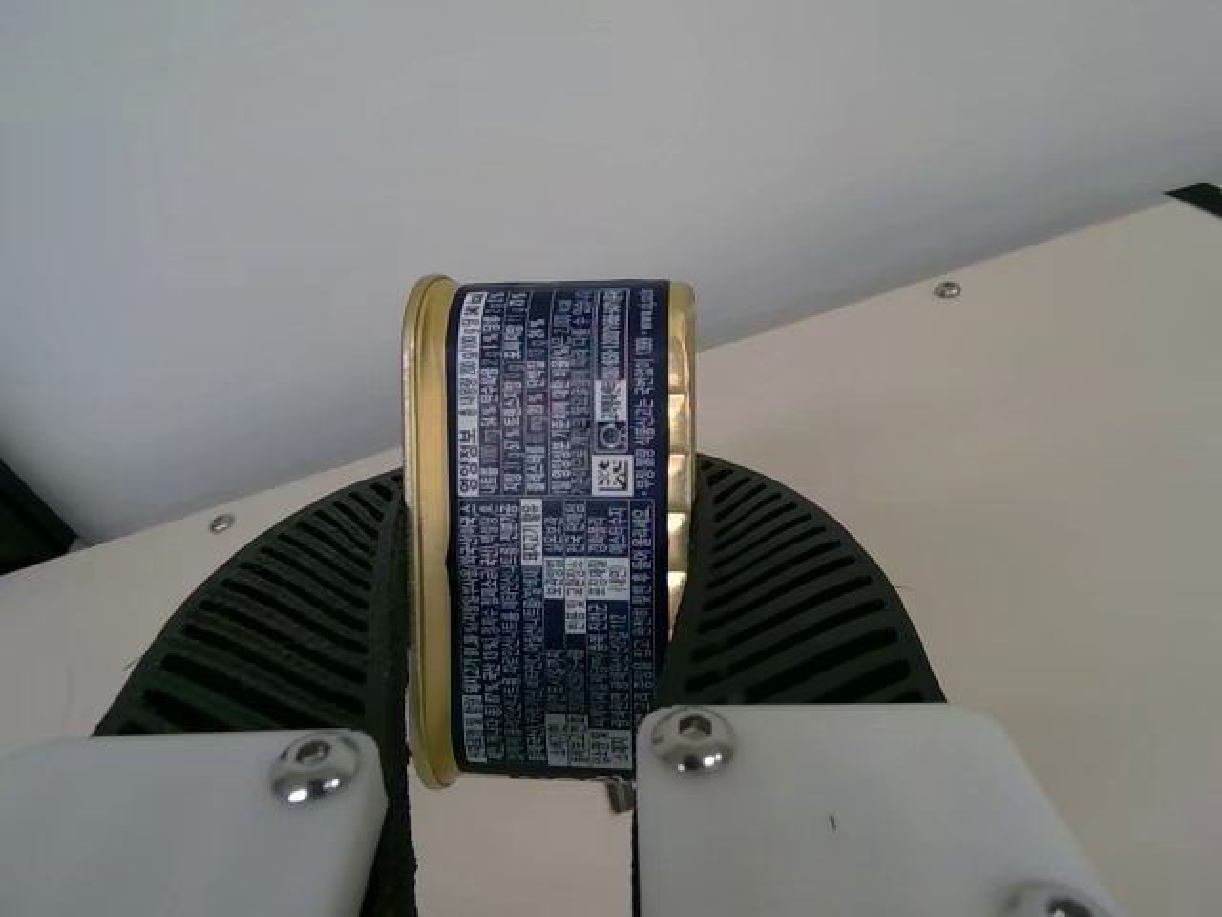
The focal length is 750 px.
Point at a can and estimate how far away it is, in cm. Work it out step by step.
Location: (548, 440)
Edge pixels: (548, 283), (548, 776)
Apparent size = 776 - 283 = 493 px
Physical size: about 7.7 cm
Depth = focal length * physical size / apparent size = 750 * 7.7 / 493 = 11.7 cm
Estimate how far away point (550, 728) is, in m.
0.116
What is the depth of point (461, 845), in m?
0.255
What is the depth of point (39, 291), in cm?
39.1
